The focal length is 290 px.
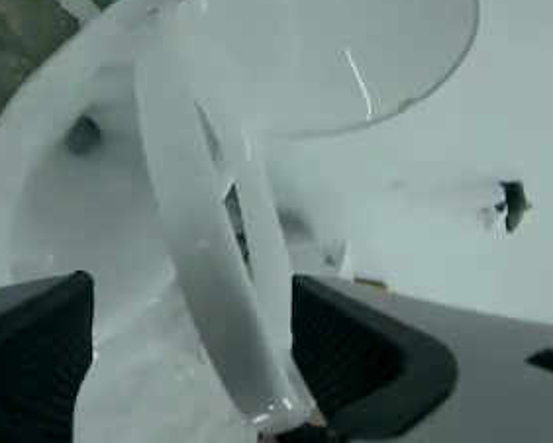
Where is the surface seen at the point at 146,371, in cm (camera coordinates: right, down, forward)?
(-41.9, 54.8, 95.9)

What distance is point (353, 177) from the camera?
113.4cm

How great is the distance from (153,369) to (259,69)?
1048 mm

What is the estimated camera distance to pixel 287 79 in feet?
1.553

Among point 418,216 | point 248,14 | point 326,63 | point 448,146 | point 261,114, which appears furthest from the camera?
point 418,216

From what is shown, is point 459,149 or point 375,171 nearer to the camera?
point 459,149

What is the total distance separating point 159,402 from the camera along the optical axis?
1.060 metres

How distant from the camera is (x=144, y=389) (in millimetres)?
964

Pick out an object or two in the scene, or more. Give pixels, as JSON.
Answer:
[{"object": "seat", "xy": [204, 214]}]

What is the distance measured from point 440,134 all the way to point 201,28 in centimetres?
79.6

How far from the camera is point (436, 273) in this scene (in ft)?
5.229

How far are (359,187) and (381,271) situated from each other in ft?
2.385

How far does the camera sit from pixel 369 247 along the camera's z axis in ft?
5.042

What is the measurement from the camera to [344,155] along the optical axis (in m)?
1.054

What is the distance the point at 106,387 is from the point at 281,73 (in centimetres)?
100.0

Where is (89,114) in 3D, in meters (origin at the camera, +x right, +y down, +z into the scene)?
(-0.362, -0.198, 0.468)

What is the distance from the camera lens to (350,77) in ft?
1.539

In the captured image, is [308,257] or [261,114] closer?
[261,114]
